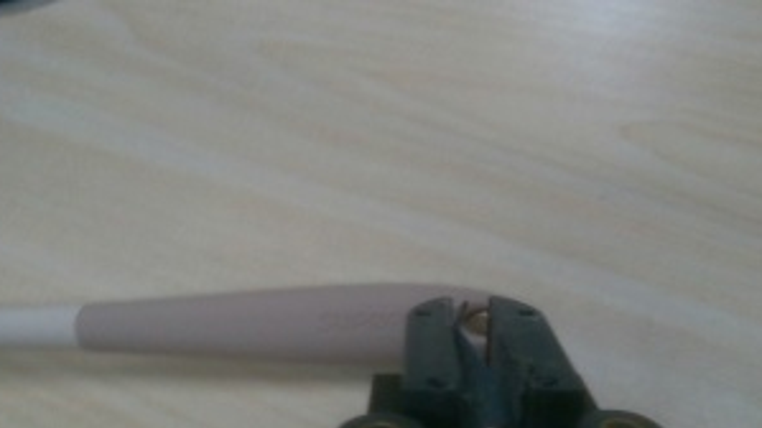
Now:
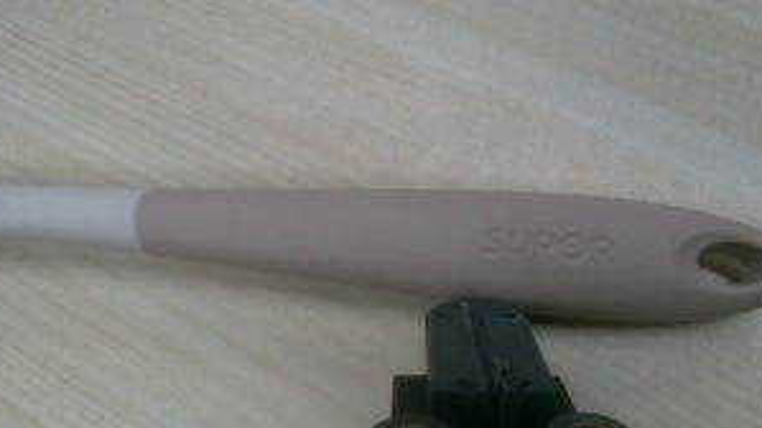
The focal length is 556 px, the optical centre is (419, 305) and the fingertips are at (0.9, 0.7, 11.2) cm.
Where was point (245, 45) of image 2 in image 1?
[177, 201]
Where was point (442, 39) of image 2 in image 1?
[309, 191]
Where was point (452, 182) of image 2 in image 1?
[316, 279]
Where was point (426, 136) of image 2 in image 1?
[299, 251]
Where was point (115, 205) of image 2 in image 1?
[61, 316]
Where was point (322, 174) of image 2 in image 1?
[225, 279]
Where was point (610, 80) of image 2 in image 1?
[414, 207]
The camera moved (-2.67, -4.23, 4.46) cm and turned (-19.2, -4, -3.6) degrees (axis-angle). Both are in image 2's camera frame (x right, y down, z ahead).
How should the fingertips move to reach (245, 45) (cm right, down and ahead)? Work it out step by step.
Same point in image 1: (177, 201)
Lens distortion: small
With the camera's turn undone = (177, 201) rotated by (19.2, 4, 3.6) degrees = (207, -23)
Disparity in y = -23 - 45 = -68 px
Pixels from centre = -23 - 305 = -328 px
Depth = (focal length * move down - pixels from centre * move ahead) / disparity = (556 * (-4.23) - (-328) * 4.46) / (-68) = (-2351.88 - (-1462.88)) / (-68) = -889 / (-68) = 13.1 cm
Right of the camera = (x - centre x) * depth / focal length = (245 - 419) * 13.1 / 556 = -4.1 cm
Down from the camera = (y - centre y) * depth / focal length = (45 - 305) * 13.1 / 556 = -6.1 cm
From the fingertips = (right, down, depth) - fingertips = (-4.1, -6.1, 13.1) - (0.9, 0.7, 11.2) = (-5.0, -6.8, 1.9) cm
If I closed now, would that point be between the fingertips? no
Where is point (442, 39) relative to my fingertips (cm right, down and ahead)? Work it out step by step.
Same point in image 1: (309, 191)
Lens distortion: small
With the camera's turn undone = (309, 191) rotated by (19.2, 4, 3.6) degrees = (351, -30)
Disparity in x = 351 - 442 = -91 px
Pixels from centre = 351 - 419 = -68 px
Depth = (focal length * move right - pixels from centre * move ahead) / disparity = (556 * (-2.67) - (-68) * 4.46) / (-91) = (-1484.52 - (-303.28)) / (-91) = -1181.24 / (-91) = 13.0 cm
Right of the camera = (x - centre x) * depth / focal length = (442 - 419) * 13.0 / 556 = 0.5 cm
Down from the camera = (y - centre y) * depth / focal length = (39 - 305) * 13.0 / 556 = -6.2 cm
From the fingertips = (right, down, depth) - fingertips = (0.5, -6.2, 13.0) - (0.9, 0.7, 11.2) = (-0.4, -6.9, 1.8) cm
If I closed now, would that point be between the fingertips? no
